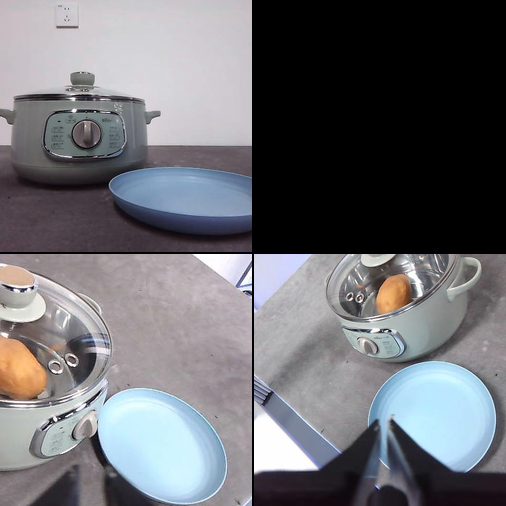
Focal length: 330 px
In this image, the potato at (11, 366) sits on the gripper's left.
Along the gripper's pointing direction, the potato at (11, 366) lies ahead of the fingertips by 25 centimeters.
